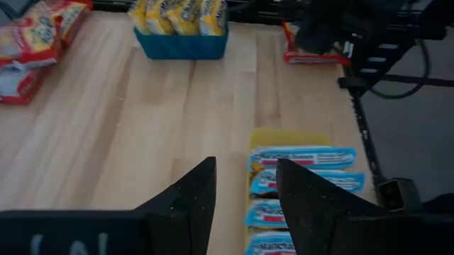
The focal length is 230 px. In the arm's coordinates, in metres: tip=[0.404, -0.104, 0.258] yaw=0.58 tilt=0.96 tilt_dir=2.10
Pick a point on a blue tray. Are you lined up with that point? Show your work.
Blue tray: pixel (181, 44)
Going straight down, the gripper lands at: (222, 248)
Gap right in the picture ≈ -0.093 m
Gap up in the picture ≈ 0.358 m
Picture right, in the arm's axes = (cos(yaw), sin(yaw)) = (cos(0.58), sin(0.58)) = (0.836, 0.548)
Picture up, in the arm's axes = (-sin(yaw), cos(yaw)) = (-0.548, 0.836)
Move = gap right × picture right + gap up × picture up = -0.093 × (0.836, 0.548) + 0.358 × (-0.548, 0.836) = (-0.274, 0.248) m
New position = tip + move = (0.404, -0.104) + (-0.274, 0.248) = (0.130, 0.144) m
Distance to move = √((-0.274)² + 0.248²) = 0.370 m
Lined up (within 0.02 m)? 0.370 ≥ 0.02, so no
